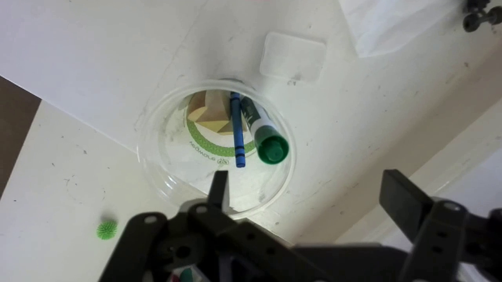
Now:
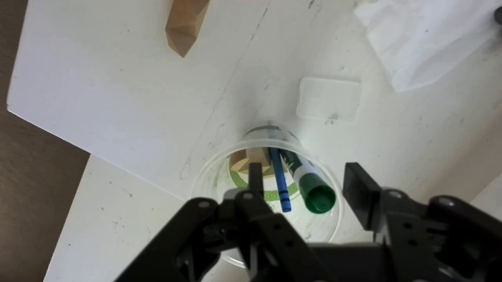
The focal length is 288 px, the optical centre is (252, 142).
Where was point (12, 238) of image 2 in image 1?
out of view
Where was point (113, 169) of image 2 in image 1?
[65, 122]
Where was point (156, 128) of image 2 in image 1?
[109, 72]
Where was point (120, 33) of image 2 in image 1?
out of view
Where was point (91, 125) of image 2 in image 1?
[34, 62]
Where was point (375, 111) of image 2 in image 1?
[337, 76]
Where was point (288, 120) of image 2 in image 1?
[251, 76]
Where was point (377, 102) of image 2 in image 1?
[340, 66]
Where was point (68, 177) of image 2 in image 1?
[18, 133]
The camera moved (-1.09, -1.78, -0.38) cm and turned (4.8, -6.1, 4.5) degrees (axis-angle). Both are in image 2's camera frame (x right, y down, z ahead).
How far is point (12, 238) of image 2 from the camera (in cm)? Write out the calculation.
In image 1: out of view, so can't triangulate
Depth ≈ 168.4 cm
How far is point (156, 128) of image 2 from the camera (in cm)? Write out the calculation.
In image 1: (109, 72)
Lens distortion: small
Corrected for the turn = (109, 72) rotated by (-4.8, 6.1, -4.5) degrees = (143, 109)
Disparity in y = 109 − 128 = -19 px
Pixels from centre = 109 − 142 = -33 px
Depth = (focal length × move down − pixels from centre × move ahead) / disparity = (288 × (-1.78) − (-33) × (-0.38)) / (-19) = (-512.64 − 12.54) / (-19) = -525.18 / (-19) = 27.6 cm
